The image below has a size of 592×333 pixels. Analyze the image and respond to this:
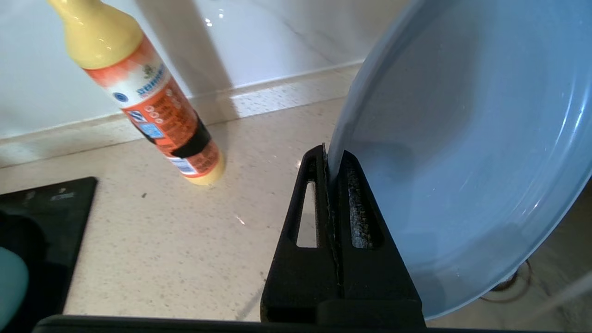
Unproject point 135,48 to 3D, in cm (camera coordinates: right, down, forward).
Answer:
(-12.5, -9.5, 23.3)

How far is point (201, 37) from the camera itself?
348 mm

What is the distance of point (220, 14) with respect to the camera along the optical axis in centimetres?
32.8

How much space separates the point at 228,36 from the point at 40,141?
1.124 ft

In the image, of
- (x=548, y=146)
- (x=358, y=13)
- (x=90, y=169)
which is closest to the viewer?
(x=548, y=146)

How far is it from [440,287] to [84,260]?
395 mm

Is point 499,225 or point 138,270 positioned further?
point 138,270

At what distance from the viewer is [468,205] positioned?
0.20 meters

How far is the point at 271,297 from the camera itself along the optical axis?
7.1 cm

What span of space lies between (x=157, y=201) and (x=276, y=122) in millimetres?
199

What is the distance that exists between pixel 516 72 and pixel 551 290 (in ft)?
1.45

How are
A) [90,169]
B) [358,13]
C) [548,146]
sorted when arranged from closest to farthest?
[548,146], [358,13], [90,169]

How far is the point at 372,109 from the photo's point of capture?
0.14 m

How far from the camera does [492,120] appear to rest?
0.18 m

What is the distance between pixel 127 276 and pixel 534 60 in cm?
41.5

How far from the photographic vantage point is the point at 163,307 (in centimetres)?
31.9

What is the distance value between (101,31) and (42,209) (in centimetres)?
33.4

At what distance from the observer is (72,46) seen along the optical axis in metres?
0.21

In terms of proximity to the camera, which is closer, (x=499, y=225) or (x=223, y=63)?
(x=499, y=225)

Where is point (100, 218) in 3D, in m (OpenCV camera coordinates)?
(-0.261, 0.065, 0.397)

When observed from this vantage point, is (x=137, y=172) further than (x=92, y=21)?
Yes

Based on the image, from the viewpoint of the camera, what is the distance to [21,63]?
347 mm

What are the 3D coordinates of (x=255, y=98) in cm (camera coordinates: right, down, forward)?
(-5.9, -10.3, 43.6)
